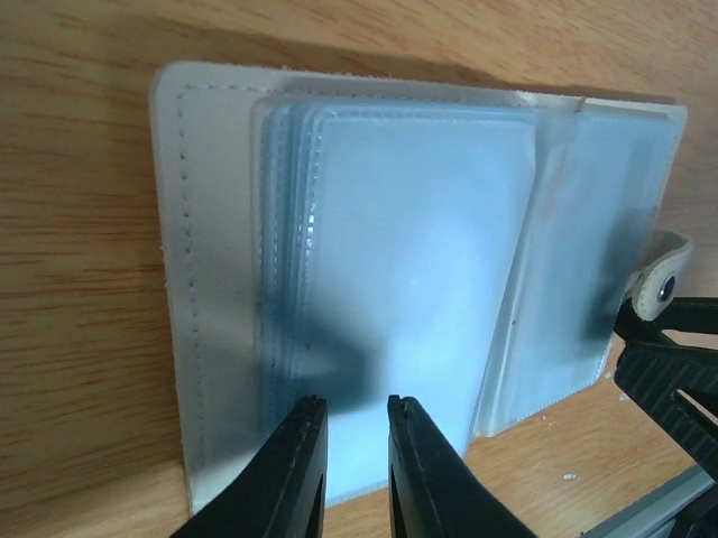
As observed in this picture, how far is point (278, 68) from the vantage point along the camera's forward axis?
0.073 meters

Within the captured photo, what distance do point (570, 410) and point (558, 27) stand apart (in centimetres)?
14.5

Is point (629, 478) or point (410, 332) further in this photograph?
point (629, 478)

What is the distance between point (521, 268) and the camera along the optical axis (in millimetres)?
114

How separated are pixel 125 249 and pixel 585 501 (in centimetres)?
25.6

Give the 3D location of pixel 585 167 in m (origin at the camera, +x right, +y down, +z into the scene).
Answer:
(0.060, -0.026, 0.115)

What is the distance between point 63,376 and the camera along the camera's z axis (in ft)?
0.237

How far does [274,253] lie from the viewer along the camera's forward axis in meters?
0.077

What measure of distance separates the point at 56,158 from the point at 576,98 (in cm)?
11.5

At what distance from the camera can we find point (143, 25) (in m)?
0.062

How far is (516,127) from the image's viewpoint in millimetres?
92

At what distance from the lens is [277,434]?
75 mm

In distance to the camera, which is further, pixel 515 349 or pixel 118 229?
pixel 515 349

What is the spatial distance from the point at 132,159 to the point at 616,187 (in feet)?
0.410

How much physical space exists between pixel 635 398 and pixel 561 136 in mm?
87

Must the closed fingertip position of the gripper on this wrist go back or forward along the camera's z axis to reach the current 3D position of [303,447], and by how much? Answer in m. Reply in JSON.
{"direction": "back", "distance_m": 0.023}

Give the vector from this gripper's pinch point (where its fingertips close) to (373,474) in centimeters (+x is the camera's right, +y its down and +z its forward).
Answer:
(0.4, 1.8, 1.4)

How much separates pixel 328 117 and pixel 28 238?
0.157ft

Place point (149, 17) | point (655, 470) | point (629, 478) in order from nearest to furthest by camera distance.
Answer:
point (149, 17)
point (629, 478)
point (655, 470)

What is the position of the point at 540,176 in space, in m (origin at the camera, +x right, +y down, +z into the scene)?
(0.044, -0.021, 0.105)

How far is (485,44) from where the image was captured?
9.4 cm

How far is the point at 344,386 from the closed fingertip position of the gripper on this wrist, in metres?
0.009

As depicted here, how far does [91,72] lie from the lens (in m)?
0.060

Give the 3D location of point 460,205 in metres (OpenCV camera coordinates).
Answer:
(0.022, -0.012, 0.091)

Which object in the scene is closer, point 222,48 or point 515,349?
point 222,48

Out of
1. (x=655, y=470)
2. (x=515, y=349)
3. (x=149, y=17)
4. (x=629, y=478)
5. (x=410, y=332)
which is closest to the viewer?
(x=149, y=17)

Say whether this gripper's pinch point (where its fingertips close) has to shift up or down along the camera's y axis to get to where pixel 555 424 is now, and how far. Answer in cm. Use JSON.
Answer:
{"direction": "down", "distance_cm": 3.0}
